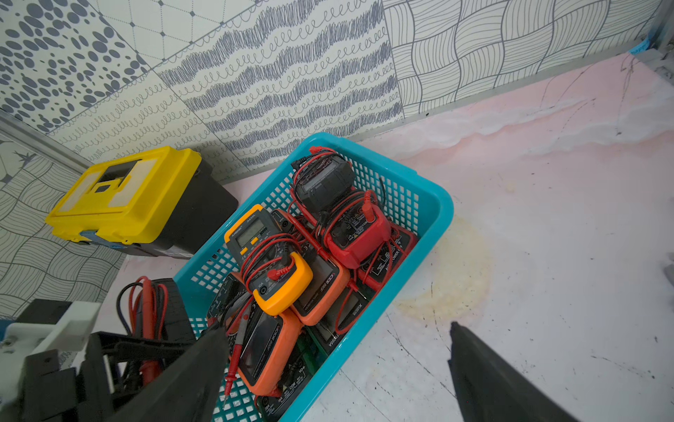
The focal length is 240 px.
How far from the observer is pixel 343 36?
387 millimetres

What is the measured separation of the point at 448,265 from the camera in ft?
1.021

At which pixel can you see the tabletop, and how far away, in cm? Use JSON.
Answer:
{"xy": [547, 256], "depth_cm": 27.4}

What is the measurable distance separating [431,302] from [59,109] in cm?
80.6

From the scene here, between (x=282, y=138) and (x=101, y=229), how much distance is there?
14.61 inches

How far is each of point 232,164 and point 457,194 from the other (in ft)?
1.761

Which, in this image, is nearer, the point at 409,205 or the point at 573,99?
the point at 409,205

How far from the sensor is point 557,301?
25.1cm

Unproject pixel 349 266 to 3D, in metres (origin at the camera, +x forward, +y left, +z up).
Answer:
(0.277, -0.018, -0.066)

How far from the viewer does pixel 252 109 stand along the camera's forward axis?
494 mm

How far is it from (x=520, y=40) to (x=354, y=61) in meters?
0.274

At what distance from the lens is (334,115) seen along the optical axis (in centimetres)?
50.2

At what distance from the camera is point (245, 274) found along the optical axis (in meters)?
0.275

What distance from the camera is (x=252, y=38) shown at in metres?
0.391

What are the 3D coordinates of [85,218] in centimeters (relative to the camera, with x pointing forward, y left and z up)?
(42.1, 44.6, -2.1)

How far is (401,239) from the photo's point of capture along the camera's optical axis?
0.313 m

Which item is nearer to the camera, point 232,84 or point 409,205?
point 409,205

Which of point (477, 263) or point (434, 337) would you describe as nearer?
point (434, 337)
